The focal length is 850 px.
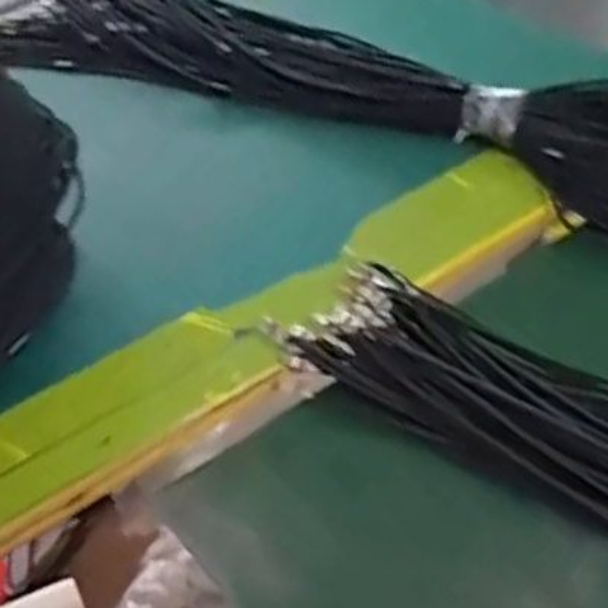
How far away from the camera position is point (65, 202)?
1.817 ft

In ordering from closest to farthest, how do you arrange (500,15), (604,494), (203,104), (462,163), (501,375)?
(604,494) → (501,375) → (462,163) → (203,104) → (500,15)

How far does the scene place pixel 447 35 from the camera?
1.010 m

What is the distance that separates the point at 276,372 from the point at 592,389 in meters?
0.197

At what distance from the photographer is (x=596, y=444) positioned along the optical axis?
1.593 feet

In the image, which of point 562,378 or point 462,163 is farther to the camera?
point 462,163

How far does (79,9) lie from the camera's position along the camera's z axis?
0.932m

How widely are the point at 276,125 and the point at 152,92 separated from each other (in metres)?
0.140

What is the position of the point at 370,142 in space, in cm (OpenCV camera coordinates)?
(5.7, -13.8, 73.2)

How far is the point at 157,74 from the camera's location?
2.738ft

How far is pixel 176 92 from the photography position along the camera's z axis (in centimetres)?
82.1

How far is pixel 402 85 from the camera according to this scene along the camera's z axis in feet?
2.435

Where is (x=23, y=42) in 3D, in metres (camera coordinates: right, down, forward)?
(-0.293, -0.272, 0.895)

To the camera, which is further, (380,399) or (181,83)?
(181,83)

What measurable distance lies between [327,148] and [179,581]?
43.2 cm

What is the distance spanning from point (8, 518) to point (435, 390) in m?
0.263

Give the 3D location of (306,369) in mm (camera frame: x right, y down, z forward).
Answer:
(1, 42, 549)

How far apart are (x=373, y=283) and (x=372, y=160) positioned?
178 millimetres

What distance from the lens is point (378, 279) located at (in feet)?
1.924

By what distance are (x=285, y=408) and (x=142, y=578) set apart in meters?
0.368

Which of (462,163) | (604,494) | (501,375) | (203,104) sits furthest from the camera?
(203,104)

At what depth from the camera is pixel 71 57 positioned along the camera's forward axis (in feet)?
2.851

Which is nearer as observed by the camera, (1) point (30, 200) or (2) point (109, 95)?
(1) point (30, 200)
